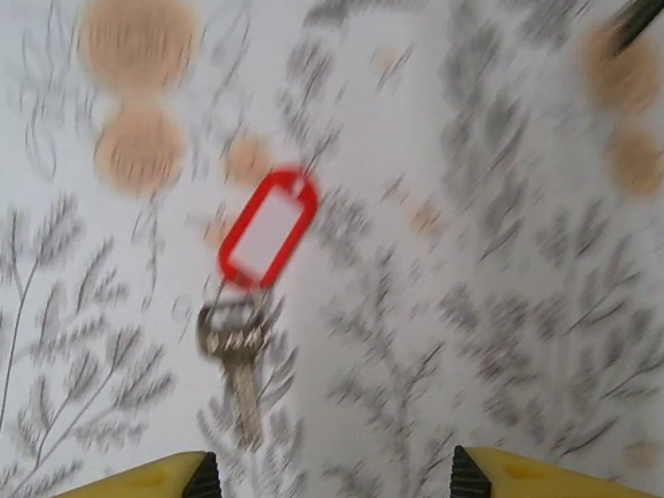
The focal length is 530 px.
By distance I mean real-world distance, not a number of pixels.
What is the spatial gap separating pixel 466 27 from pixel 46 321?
19.2cm

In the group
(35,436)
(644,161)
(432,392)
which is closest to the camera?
(35,436)

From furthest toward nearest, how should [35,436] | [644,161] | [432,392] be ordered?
[644,161] → [432,392] → [35,436]

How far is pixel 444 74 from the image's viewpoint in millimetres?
210

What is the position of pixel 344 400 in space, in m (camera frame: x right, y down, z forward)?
(0.004, 0.055, 0.188)

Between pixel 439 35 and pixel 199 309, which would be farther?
pixel 439 35

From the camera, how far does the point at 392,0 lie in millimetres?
209

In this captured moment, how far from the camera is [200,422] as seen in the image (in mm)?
178

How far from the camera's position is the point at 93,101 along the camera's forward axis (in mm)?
184

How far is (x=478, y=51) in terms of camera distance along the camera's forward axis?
0.701 ft

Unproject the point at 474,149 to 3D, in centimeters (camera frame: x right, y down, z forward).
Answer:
(5.6, -3.9, 20.9)

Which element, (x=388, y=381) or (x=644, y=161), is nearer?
(x=388, y=381)

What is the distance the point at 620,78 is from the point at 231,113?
0.538 ft

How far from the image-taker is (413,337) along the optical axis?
195 mm

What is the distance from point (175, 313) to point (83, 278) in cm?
3.3

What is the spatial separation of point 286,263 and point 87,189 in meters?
0.073

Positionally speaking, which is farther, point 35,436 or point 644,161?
point 644,161

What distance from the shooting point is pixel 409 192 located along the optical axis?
0.661ft

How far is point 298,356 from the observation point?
0.613ft

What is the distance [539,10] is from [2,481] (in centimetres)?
26.7

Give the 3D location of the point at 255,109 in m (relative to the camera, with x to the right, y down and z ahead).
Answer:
(-0.028, -0.051, 0.194)

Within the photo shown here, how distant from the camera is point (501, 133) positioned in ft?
0.694

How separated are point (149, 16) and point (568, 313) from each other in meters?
0.195
